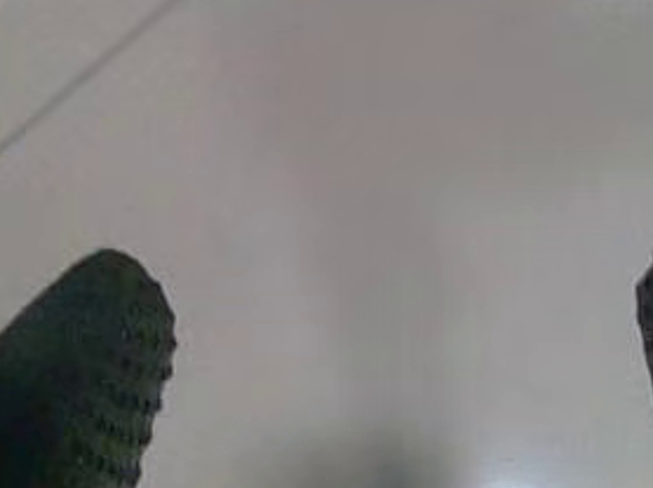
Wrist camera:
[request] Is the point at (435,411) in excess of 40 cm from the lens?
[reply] yes
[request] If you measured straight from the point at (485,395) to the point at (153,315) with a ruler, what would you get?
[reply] It comes to 56.1 cm.
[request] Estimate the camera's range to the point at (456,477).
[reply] Roughly 62.3 cm.
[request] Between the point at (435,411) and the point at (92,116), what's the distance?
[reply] Approximately 34.6 cm.
